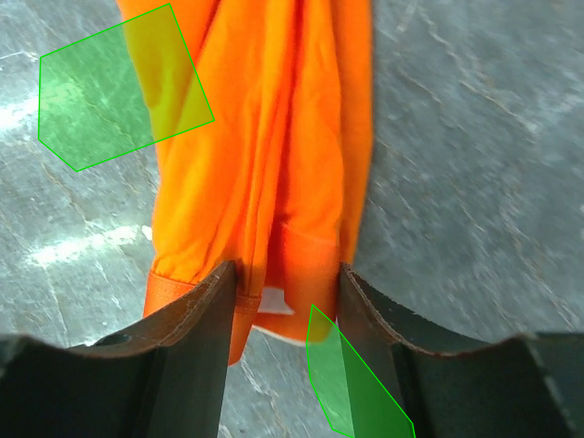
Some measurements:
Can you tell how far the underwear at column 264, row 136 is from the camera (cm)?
About 12.9 centimetres.
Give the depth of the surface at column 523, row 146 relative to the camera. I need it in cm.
The camera is 13.7 centimetres from the surface at column 523, row 146.
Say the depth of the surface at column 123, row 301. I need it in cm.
The surface at column 123, row 301 sits about 20.1 centimetres away.
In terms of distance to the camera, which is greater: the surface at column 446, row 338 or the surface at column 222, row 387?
That would be the surface at column 222, row 387.
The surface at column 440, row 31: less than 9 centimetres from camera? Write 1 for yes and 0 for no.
0
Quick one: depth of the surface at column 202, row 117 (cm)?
It's roughly 12.8 centimetres from the lens.
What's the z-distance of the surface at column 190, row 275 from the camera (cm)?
Roughly 14.3 centimetres from the viewpoint.
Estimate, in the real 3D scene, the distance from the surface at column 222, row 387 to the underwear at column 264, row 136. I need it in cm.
Somewhere around 8.7 centimetres.
